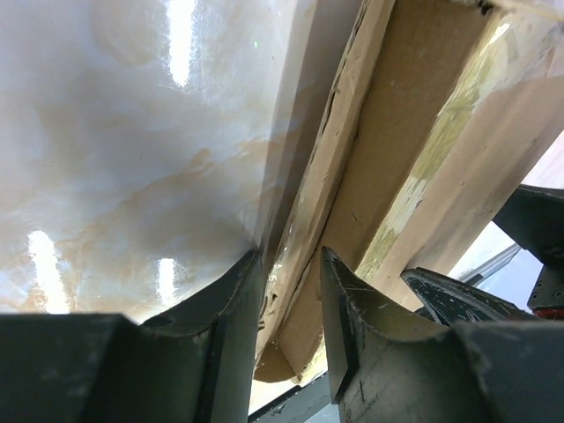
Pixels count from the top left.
3D distance between pixel (x=196, y=193) and pixel (x=493, y=299): 0.150 m
depth to pixel (x=275, y=316): 0.195 m
depth of pixel (x=493, y=299): 0.167 m
